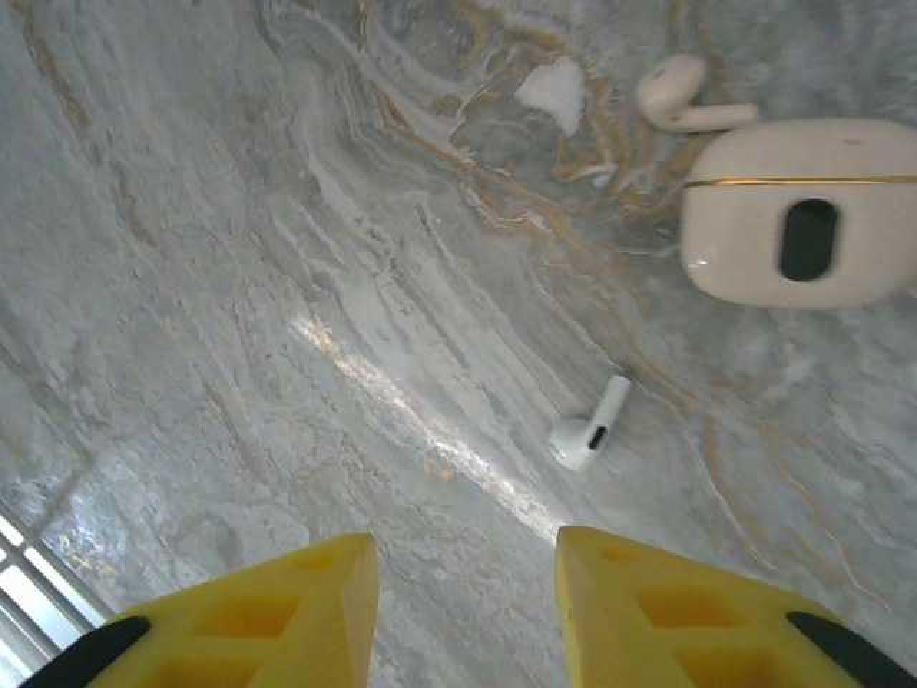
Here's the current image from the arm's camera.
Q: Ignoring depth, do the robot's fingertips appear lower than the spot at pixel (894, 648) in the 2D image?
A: Nope
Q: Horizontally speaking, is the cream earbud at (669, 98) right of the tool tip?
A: Yep
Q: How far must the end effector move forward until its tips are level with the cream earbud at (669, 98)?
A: Roughly 87mm
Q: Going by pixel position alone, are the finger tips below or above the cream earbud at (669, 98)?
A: Below
